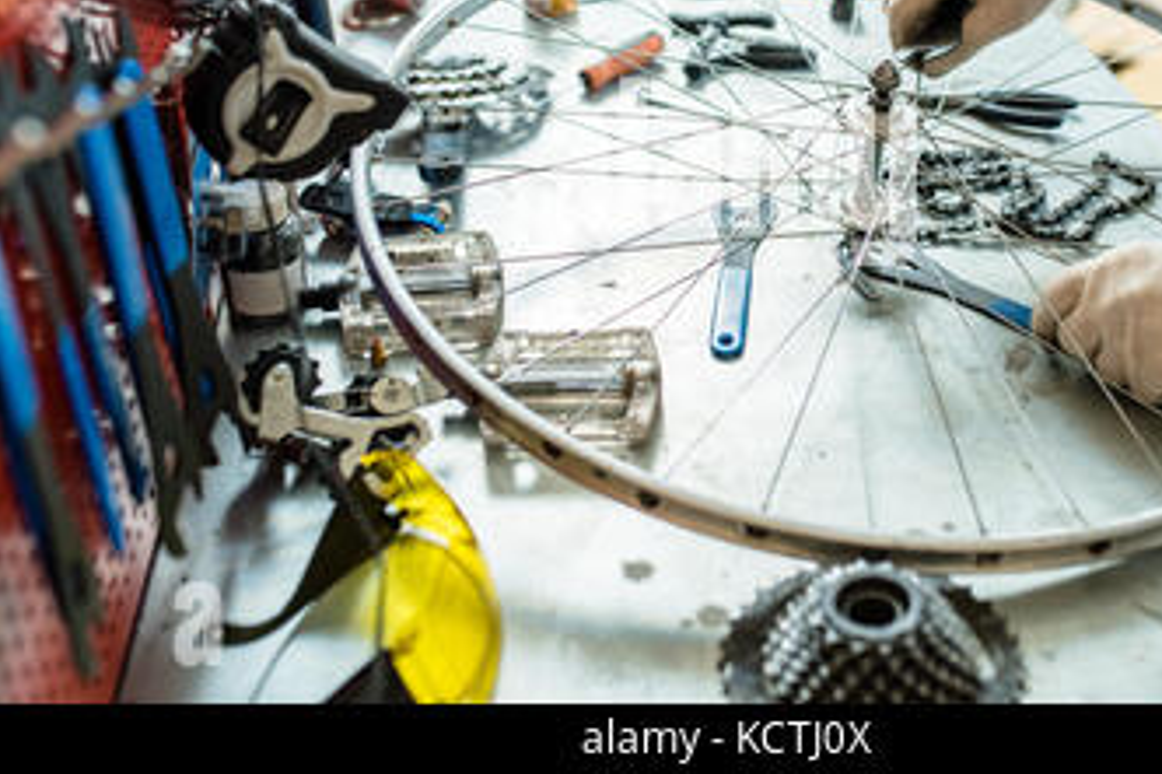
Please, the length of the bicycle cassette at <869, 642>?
12.7 centimeters, roughly.
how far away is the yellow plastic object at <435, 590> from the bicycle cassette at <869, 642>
Close to 21.8 centimeters.
